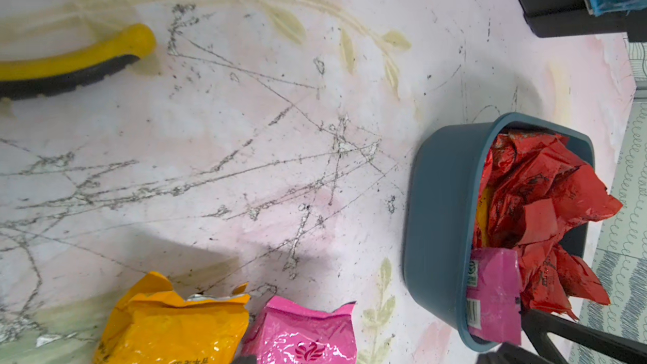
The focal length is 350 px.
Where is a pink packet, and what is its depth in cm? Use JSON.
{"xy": [495, 279], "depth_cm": 22.0}
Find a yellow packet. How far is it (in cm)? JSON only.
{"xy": [168, 345], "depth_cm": 14.2}
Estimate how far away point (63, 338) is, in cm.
14.4
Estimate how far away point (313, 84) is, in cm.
20.9
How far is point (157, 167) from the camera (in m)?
0.160
